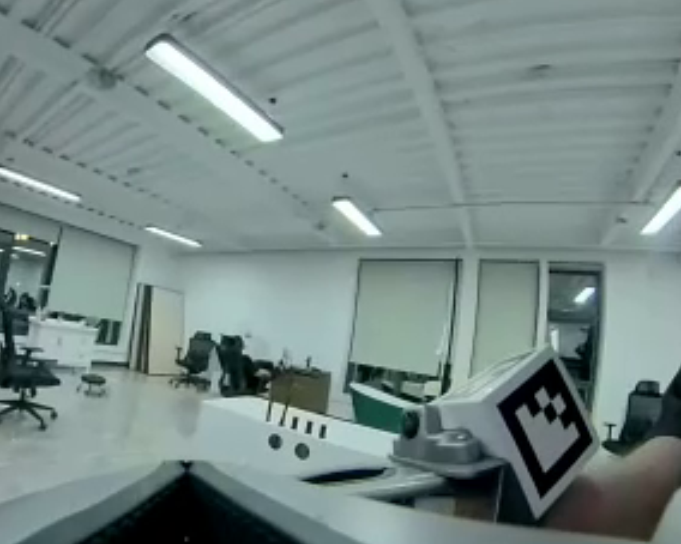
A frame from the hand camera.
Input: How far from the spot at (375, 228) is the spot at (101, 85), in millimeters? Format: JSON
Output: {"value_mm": 3317}
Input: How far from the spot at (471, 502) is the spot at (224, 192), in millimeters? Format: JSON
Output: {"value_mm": 4554}
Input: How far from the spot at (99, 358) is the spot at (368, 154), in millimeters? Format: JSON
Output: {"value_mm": 4350}
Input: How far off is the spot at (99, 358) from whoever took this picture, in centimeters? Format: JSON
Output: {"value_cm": 421.3}
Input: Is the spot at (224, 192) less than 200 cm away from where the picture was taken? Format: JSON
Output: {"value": false}
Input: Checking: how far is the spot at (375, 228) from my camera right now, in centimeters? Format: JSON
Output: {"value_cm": 445.3}
